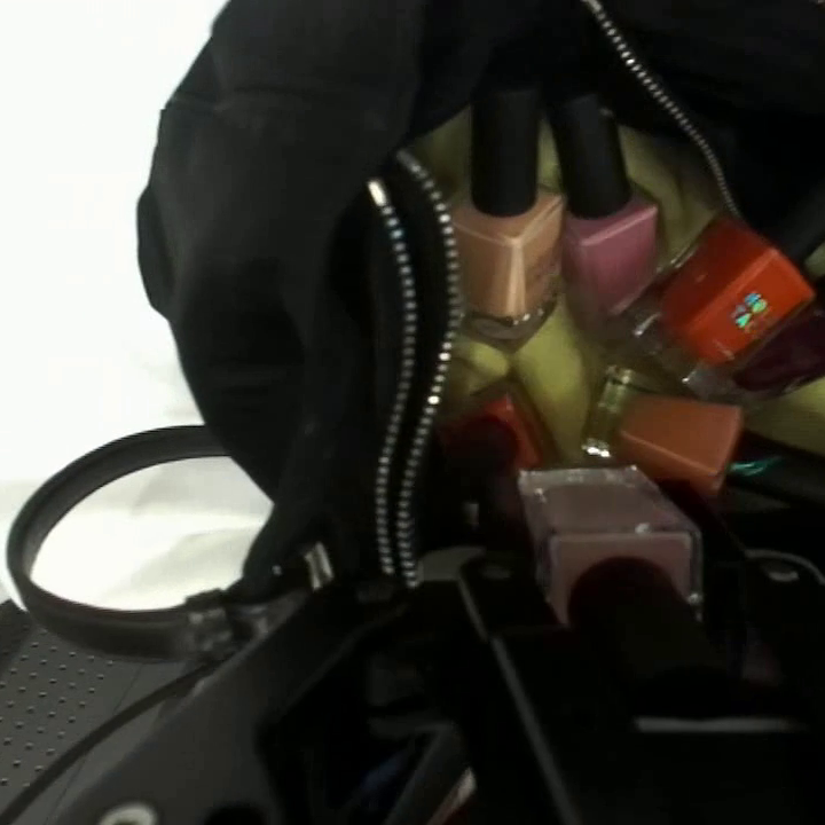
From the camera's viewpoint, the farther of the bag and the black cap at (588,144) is the black cap.
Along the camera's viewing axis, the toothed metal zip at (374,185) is 0.137 m out.
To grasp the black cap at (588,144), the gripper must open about 0.016 m.
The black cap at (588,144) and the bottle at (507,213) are 0.026 m apart.
